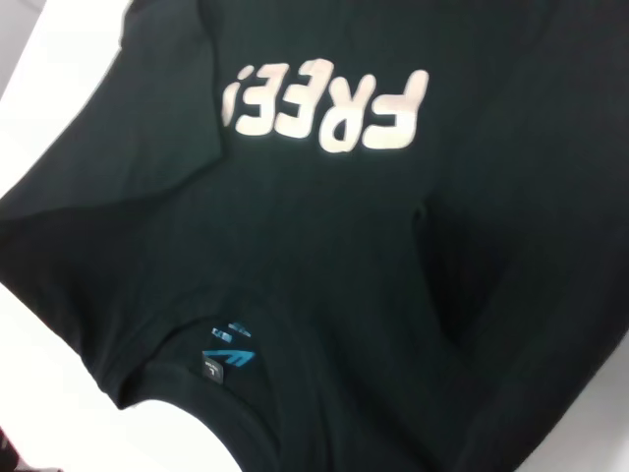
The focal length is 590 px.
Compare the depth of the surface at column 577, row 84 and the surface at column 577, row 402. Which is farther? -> The surface at column 577, row 84 lies farther out.
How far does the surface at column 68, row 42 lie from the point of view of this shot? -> 669 mm from the camera.
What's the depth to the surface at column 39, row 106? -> Roughly 666 mm from the viewpoint.
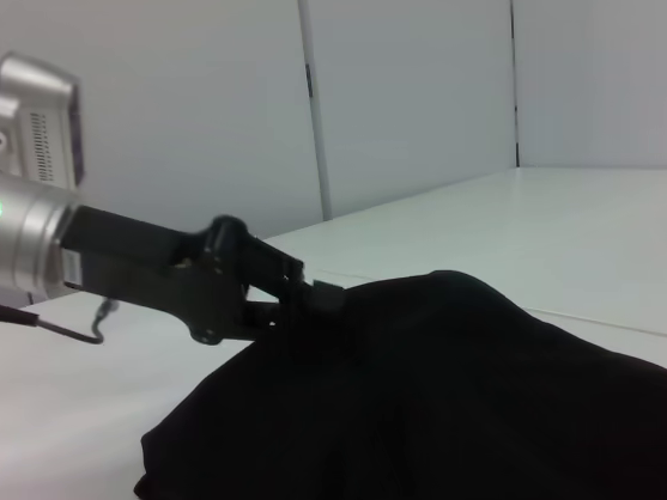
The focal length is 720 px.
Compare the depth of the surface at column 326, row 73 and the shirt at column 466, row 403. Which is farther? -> The surface at column 326, row 73 lies farther out.
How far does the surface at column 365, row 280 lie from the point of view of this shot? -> 681 mm from the camera.
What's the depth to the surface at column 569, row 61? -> Roughly 1084 mm from the viewpoint.
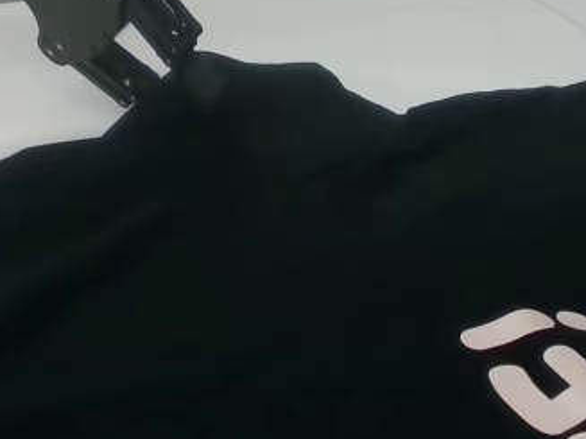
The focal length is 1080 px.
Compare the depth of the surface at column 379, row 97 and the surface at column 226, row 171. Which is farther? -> The surface at column 379, row 97 lies farther out.
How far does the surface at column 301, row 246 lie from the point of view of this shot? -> 449 mm from the camera.
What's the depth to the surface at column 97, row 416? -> Roughly 361 mm from the viewpoint.
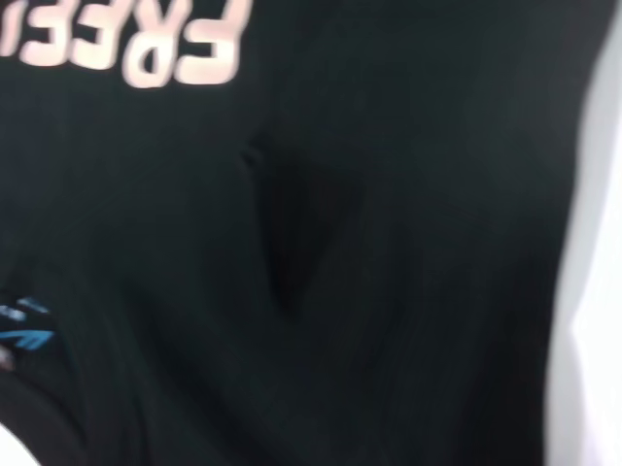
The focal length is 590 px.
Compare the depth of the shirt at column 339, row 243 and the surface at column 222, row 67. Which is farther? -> The surface at column 222, row 67 lies farther out.
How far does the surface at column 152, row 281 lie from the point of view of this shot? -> 278 mm from the camera.
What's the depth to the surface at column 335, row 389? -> Roughly 231 mm from the viewpoint.
